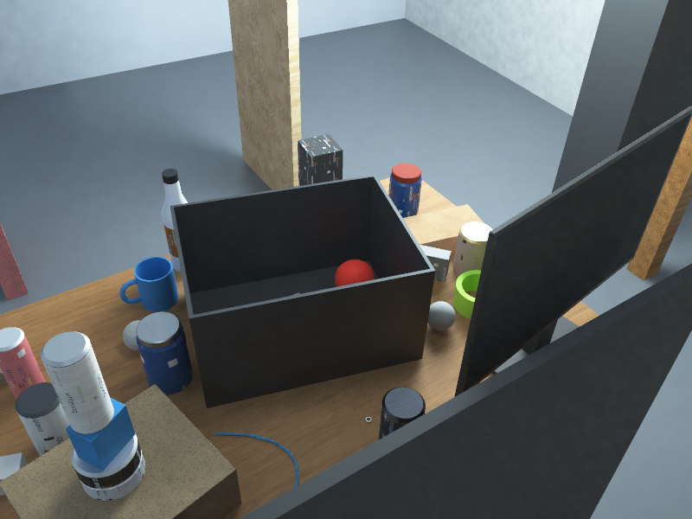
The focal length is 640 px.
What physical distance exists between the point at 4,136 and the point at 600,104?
8.949ft

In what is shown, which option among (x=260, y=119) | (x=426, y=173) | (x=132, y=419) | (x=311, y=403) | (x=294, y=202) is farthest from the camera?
(x=426, y=173)

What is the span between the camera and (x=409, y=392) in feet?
3.22

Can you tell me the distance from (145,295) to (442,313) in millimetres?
576

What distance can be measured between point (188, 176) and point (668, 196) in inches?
77.28

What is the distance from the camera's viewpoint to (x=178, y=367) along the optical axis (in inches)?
42.51

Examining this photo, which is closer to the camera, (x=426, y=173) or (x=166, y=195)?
(x=166, y=195)

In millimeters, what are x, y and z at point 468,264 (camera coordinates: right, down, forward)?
(254, 10, 1325)

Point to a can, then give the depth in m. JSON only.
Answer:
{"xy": [78, 381], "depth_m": 0.722}

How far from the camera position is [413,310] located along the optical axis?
3.601 feet

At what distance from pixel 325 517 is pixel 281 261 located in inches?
26.57

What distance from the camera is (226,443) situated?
1.04 metres

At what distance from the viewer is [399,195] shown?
4.848ft

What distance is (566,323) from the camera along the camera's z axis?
1255mm

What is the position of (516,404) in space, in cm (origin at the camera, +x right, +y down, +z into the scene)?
(23.1, 19.6, 86.2)

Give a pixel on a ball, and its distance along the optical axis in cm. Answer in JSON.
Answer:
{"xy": [441, 316], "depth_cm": 121.0}

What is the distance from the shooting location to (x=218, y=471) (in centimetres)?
90.1

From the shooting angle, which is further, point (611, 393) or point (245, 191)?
point (245, 191)

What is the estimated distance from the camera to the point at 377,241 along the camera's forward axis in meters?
1.31
